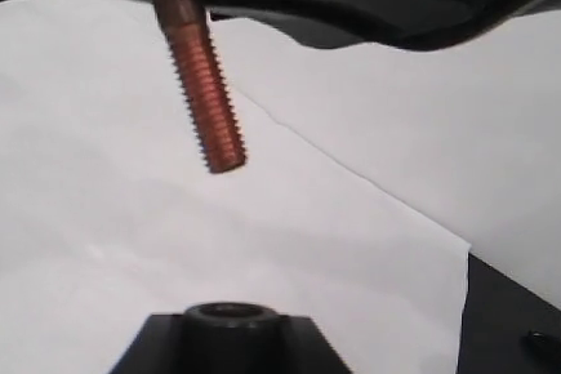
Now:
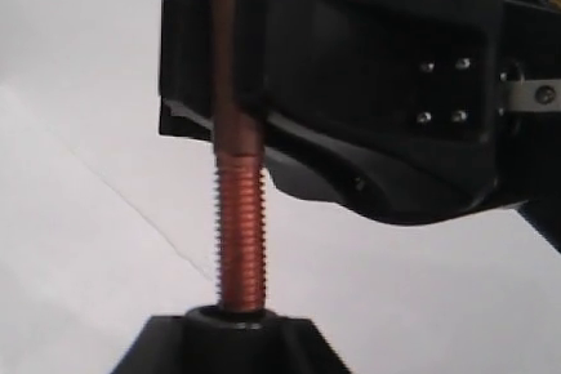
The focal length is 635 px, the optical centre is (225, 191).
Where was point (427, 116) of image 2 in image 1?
moved
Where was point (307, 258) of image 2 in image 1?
[413, 107]
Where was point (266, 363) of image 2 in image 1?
on the gripper
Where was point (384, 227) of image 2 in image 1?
[498, 59]
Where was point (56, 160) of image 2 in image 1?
[142, 45]
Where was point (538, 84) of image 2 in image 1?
moved
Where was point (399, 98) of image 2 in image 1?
moved
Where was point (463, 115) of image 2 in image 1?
moved
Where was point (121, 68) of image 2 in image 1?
out of view
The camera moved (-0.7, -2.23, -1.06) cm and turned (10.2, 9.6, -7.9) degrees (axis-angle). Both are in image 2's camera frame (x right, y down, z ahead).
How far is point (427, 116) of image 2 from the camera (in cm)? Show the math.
Match in image 1: it moved, so can't triangulate
Estimated depth ≈ 13.9 cm
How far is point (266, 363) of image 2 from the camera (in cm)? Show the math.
Match in image 1: it moves with the camera, so can't triangulate
Estimated depth ≈ 10.5 cm
